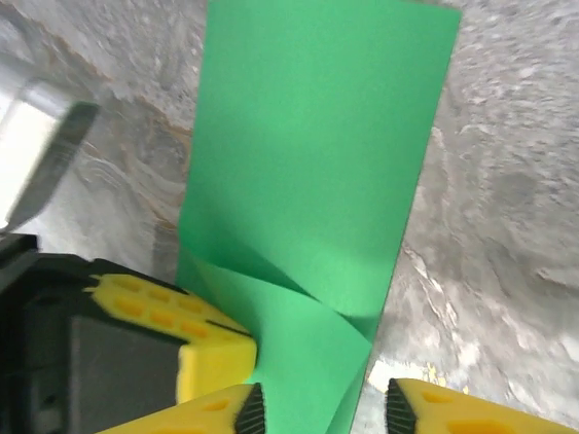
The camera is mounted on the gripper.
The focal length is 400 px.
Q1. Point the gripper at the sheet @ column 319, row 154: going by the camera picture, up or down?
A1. Up.

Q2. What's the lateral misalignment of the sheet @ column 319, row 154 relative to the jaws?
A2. 0.001 meters left.

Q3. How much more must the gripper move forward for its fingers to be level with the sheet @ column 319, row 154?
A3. 0.072 meters.

